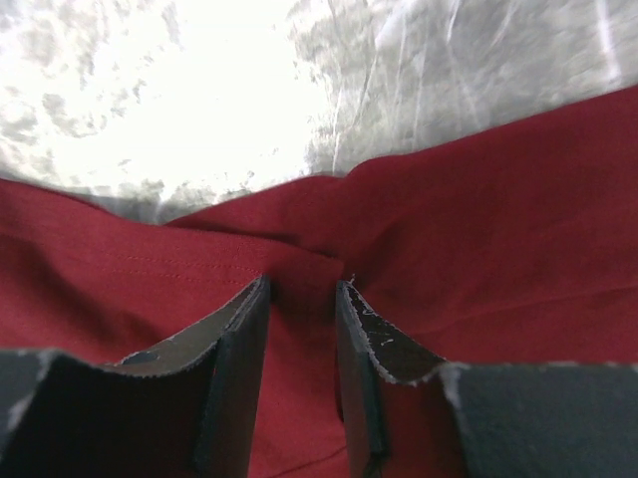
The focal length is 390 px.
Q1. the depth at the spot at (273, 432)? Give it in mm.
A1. 181 mm

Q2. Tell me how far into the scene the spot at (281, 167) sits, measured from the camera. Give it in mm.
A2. 151 mm

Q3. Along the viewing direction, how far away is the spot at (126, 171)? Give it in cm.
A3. 15.8 cm

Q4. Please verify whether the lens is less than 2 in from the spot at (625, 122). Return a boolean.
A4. false

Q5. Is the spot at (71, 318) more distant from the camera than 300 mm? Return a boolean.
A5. false

